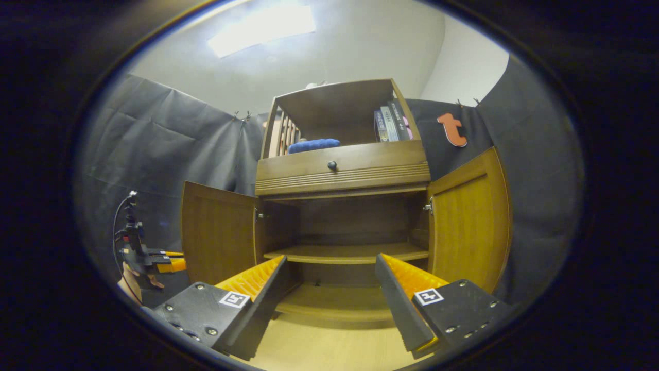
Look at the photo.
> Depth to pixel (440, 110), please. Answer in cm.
It's 90.2 cm away.
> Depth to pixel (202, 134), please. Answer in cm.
It's 71.6 cm away.
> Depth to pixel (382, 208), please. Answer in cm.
It's 86.0 cm away.
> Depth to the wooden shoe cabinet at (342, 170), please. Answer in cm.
It's 46.7 cm away.
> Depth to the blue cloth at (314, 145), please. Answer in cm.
It's 55.2 cm away.
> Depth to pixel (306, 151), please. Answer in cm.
It's 50.7 cm away.
